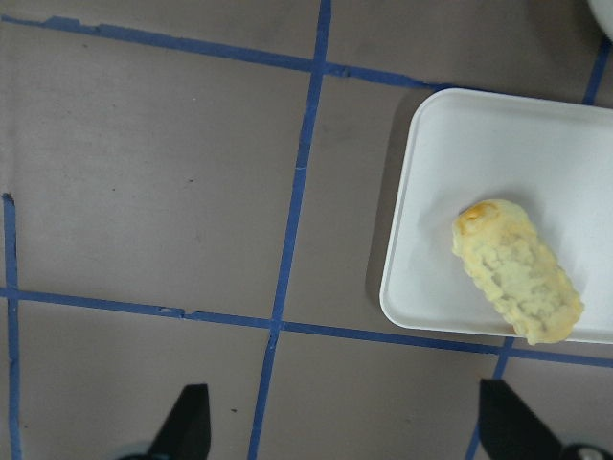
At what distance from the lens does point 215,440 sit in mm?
467

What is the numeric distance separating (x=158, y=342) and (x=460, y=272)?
11.72 inches

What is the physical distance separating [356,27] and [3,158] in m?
0.313

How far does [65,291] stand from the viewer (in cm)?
41.0

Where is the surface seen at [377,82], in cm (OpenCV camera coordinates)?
(5.8, -12.3, 37.1)

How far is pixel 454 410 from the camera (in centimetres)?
47.3

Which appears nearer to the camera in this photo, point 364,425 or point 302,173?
point 302,173

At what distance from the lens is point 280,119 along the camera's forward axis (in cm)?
37.6

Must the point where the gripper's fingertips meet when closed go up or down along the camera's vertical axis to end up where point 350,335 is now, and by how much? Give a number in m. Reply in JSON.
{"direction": "down", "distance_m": 0.047}

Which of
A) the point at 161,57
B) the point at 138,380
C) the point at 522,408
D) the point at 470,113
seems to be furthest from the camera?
the point at 138,380

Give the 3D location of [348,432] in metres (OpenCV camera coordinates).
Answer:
(0.042, 0.215, 0.473)

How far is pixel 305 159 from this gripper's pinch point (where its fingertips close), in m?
0.256

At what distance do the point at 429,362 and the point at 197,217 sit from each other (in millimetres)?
272

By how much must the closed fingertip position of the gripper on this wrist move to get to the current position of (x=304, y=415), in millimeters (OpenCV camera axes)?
(-16, 135, 304)

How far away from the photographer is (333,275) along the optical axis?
42.0 cm

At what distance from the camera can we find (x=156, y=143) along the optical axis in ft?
1.232

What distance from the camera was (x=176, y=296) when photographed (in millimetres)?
418

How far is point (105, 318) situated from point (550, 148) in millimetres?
436

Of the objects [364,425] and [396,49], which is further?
[364,425]

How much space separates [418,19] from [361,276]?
0.741 ft

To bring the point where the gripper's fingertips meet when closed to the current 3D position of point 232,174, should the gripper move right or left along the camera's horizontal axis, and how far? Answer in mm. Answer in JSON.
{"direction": "left", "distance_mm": 78}

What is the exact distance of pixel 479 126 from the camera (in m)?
0.385

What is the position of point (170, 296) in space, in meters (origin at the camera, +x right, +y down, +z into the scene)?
(-0.129, 0.062, 0.417)

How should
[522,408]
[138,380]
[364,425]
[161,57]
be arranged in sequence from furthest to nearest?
[364,425] → [138,380] → [161,57] → [522,408]

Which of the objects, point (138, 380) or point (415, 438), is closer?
point (138, 380)

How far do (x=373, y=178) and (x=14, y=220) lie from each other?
0.317 metres

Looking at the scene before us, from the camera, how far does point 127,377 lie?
0.440 m
